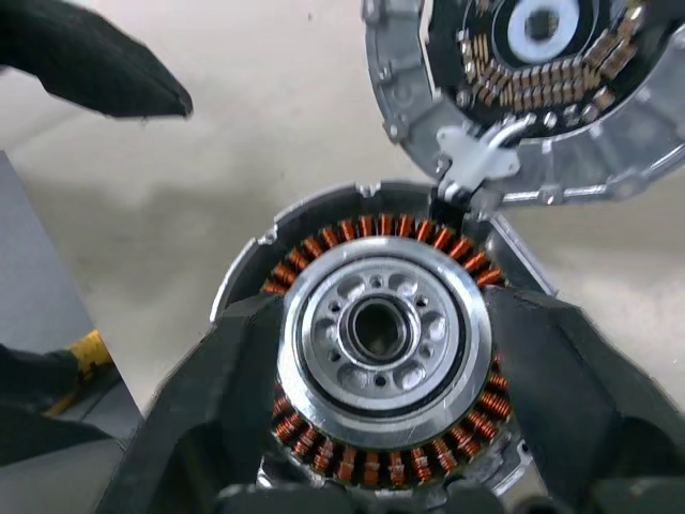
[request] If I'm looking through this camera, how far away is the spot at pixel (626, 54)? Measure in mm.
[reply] 91 mm
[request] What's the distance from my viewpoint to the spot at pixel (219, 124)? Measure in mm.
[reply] 195 mm
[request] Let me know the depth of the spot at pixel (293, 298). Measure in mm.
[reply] 116 mm
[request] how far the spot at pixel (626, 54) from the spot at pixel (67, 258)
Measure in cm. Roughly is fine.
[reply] 20 cm
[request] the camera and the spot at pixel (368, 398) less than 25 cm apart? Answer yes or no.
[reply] yes
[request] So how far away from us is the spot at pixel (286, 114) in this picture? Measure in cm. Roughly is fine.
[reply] 19 cm
